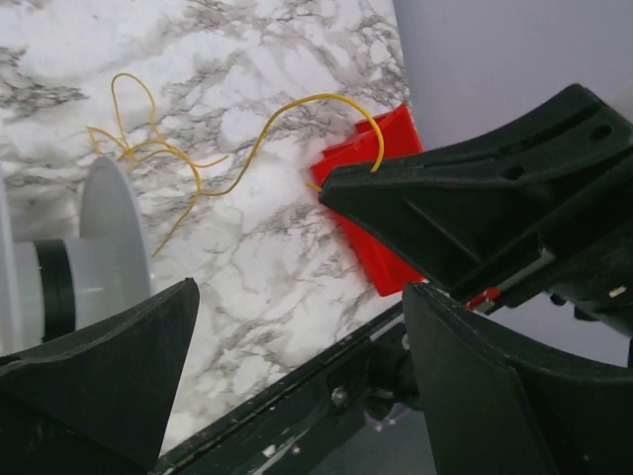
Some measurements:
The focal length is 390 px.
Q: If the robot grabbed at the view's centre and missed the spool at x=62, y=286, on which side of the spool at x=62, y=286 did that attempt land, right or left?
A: Right
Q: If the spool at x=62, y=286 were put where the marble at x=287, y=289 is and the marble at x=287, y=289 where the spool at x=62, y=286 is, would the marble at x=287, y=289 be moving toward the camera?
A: Yes
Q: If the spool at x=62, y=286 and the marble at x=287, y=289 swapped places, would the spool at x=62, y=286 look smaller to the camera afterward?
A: Yes
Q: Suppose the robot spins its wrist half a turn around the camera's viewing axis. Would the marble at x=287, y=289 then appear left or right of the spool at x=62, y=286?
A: Left
